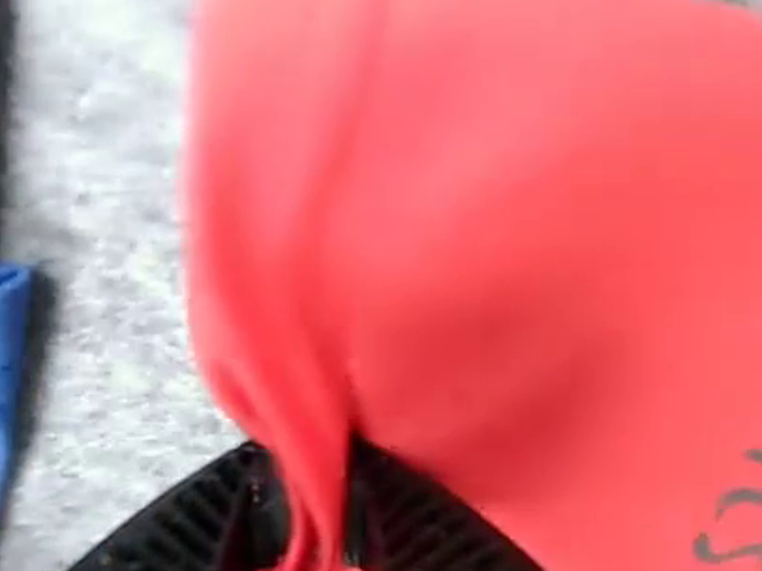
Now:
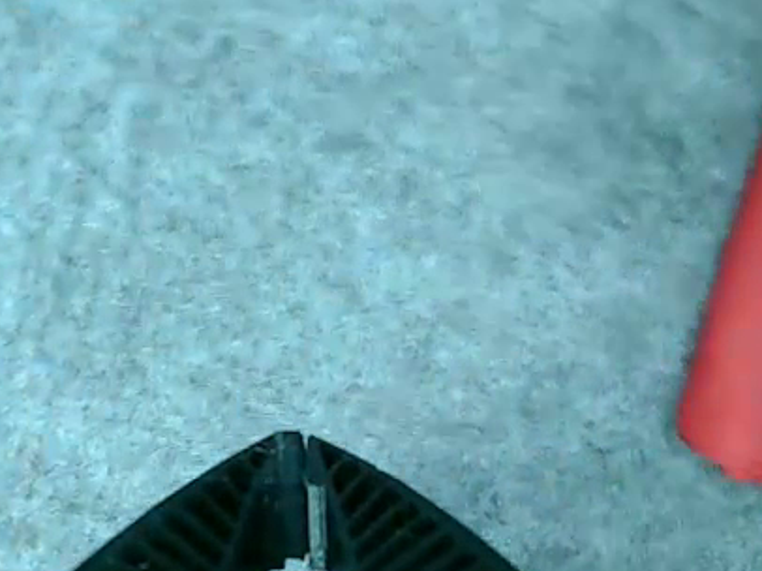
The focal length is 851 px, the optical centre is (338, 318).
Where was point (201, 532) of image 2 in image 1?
on the gripper
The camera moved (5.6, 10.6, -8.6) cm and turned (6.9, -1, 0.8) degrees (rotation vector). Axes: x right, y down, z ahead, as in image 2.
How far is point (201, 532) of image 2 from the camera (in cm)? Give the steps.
In image 1: it moves with the camera, so can't triangulate
Depth ≈ 10.8 cm
